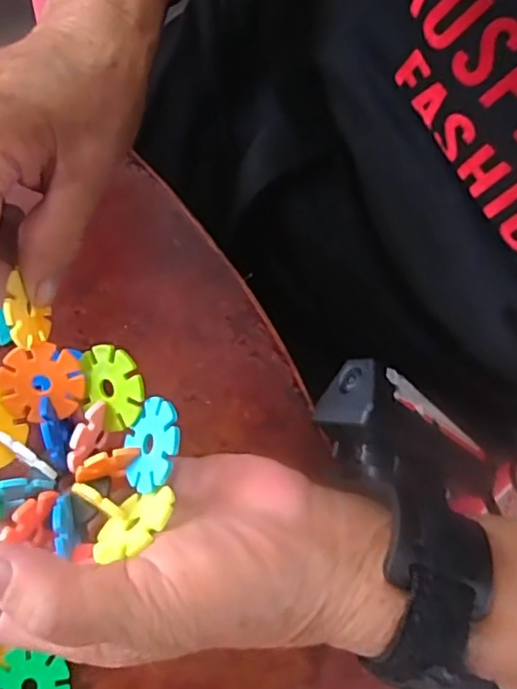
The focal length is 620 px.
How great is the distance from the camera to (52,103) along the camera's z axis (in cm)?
18.9

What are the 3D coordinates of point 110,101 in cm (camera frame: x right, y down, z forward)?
(-5.3, -8.6, 20.6)

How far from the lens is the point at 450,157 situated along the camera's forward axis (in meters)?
0.217

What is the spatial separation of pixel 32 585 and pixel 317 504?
3.71 inches

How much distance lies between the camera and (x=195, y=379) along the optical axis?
0.935 ft

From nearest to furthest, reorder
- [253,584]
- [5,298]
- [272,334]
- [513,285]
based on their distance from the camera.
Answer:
[253,584]
[5,298]
[513,285]
[272,334]

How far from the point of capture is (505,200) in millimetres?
210

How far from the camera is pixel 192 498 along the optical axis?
228mm

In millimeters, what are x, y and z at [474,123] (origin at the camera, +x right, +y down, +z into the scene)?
(68, -71, 200)

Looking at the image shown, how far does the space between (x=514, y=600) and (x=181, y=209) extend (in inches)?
8.12

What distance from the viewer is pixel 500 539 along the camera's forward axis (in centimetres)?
22.7

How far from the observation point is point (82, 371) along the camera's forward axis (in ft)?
0.743

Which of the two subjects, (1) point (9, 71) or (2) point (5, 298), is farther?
(2) point (5, 298)

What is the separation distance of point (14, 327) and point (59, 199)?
49 millimetres

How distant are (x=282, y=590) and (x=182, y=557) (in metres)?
0.031

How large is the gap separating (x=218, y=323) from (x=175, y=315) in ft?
0.067

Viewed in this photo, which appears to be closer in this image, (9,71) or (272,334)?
(9,71)

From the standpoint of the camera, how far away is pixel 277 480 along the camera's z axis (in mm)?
218

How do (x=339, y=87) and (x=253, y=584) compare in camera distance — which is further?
(x=339, y=87)

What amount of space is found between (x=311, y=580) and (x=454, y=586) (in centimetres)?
4.4

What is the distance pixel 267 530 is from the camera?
0.197m

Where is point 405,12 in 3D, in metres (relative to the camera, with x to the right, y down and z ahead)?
(0.046, -0.108, 0.198)

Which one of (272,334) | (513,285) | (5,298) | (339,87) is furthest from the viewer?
(272,334)
